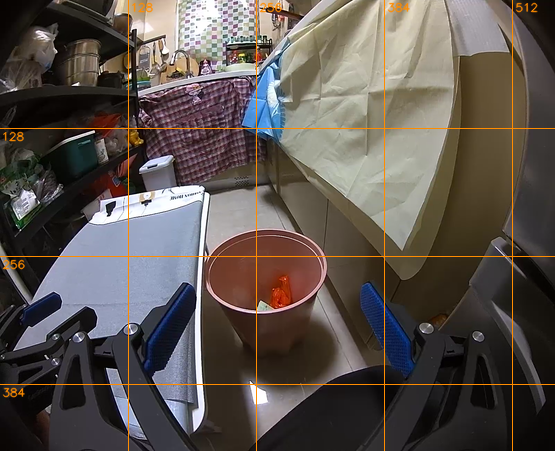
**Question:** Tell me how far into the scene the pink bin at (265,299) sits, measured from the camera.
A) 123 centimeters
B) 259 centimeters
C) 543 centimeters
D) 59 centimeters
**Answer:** D) 59 centimeters

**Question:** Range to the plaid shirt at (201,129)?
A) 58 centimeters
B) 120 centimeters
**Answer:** B) 120 centimeters

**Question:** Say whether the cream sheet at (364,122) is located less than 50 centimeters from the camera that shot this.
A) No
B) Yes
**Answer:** B) Yes

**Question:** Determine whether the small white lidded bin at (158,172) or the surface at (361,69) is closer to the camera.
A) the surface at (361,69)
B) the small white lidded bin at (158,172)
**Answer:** A) the surface at (361,69)

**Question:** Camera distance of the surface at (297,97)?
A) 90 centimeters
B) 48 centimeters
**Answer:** B) 48 centimeters

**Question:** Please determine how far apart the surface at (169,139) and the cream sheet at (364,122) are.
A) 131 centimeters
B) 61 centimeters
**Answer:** A) 131 centimeters

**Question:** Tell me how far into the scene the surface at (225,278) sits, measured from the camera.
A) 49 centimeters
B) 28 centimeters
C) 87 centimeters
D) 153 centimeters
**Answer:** A) 49 centimeters

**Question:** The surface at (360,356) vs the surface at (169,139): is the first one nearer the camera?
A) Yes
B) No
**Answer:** A) Yes

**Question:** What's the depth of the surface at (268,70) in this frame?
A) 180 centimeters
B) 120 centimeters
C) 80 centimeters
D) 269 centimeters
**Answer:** C) 80 centimeters

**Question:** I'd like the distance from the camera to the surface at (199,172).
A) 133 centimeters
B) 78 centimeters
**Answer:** A) 133 centimeters

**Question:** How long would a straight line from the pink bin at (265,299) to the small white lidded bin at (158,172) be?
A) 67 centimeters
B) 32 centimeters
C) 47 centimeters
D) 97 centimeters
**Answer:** D) 97 centimeters

